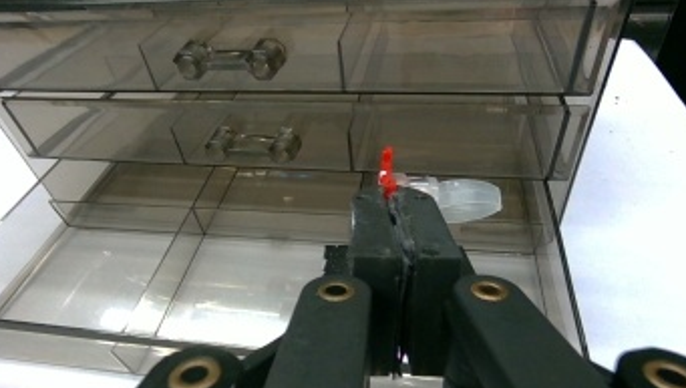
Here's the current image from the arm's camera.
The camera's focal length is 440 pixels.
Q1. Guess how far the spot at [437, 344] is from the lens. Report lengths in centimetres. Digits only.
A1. 7.8

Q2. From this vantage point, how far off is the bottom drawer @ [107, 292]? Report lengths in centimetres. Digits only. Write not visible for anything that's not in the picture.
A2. 18.5

